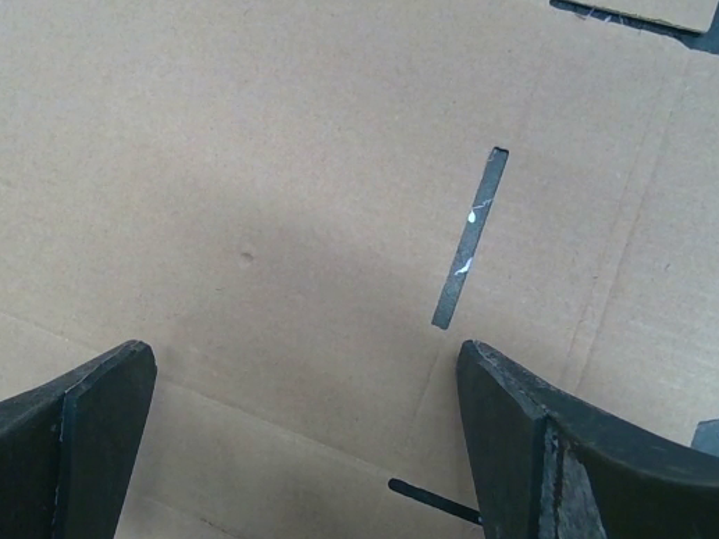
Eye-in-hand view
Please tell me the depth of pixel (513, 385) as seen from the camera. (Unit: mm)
110 mm
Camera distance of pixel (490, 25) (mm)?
165 mm
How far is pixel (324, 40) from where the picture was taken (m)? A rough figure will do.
0.17 m
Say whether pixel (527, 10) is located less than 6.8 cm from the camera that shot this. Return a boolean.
False
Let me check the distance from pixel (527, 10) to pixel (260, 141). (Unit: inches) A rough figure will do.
3 in
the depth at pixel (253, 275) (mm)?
163 mm
